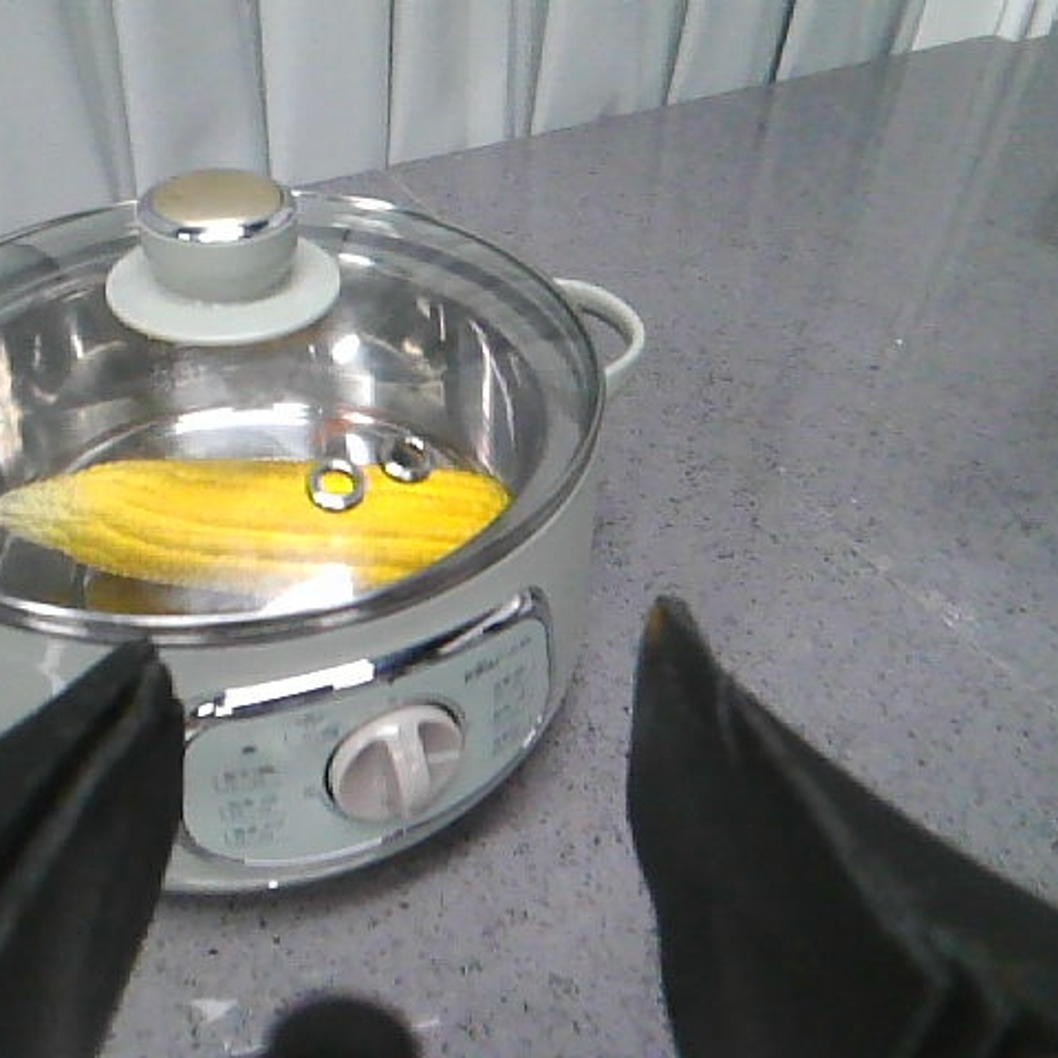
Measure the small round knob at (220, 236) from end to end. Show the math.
Real size ≈ 4.4 cm
Endpoints: (139, 236), (296, 236)
Size in pixels = 296 - 139 = 157 px
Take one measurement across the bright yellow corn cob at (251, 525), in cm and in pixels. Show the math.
Real size ≈ 4.5 cm
Endpoints: (251, 461), (251, 589)
Size in pixels = 589 - 461 = 128 px
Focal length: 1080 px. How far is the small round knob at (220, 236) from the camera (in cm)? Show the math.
Depth = focal length · real size / size in pixels = 1080 · 4.4 / 157 = 30.3 cm
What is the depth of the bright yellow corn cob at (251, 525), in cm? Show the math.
Depth = focal length · real size / size in pixels = 1080 · 4.5 / 128 = 38.0 cm
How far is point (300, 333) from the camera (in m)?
0.32
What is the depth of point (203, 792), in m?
0.28
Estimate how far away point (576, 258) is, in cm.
69.7
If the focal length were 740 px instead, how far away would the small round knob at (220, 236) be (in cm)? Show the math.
Depth = focal length · real size / size in pixels = 740 · 4.4 / 157 = 20.7 cm
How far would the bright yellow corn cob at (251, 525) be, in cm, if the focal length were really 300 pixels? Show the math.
Depth = focal length · real size / size in pixels = 300 · 4.5 / 128 = 10.5 cm
